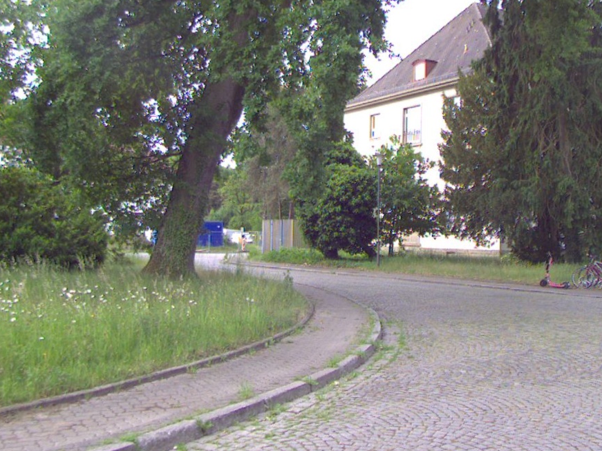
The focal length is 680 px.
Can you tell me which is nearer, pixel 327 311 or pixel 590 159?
pixel 327 311

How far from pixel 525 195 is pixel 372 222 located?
973 centimetres

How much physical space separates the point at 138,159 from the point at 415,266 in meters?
14.9

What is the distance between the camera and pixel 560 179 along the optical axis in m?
28.3

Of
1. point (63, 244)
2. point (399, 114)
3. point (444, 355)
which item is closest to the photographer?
point (444, 355)

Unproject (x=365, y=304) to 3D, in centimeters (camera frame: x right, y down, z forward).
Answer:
(141, 167, 1498)

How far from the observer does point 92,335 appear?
7746 mm

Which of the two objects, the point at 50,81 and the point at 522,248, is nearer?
the point at 50,81

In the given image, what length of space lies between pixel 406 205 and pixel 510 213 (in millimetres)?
6948

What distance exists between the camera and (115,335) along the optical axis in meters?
7.86

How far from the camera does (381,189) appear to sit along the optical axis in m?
36.4

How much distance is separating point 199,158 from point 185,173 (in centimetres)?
52

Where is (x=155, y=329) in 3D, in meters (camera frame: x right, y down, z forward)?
(-1.78, 1.22, 8.23)

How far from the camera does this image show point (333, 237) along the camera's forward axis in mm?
36574

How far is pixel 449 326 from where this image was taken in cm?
1201

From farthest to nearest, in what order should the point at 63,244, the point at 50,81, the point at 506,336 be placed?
1. the point at 63,244
2. the point at 50,81
3. the point at 506,336

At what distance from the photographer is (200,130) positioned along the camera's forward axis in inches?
665

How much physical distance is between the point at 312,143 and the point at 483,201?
19.8 m

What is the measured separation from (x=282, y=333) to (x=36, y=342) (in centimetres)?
418

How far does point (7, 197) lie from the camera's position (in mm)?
21933

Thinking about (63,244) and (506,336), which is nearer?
(506,336)

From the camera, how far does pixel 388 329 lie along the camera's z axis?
1182 cm

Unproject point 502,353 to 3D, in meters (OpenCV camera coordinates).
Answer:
(2.71, 1.66, 9.29)
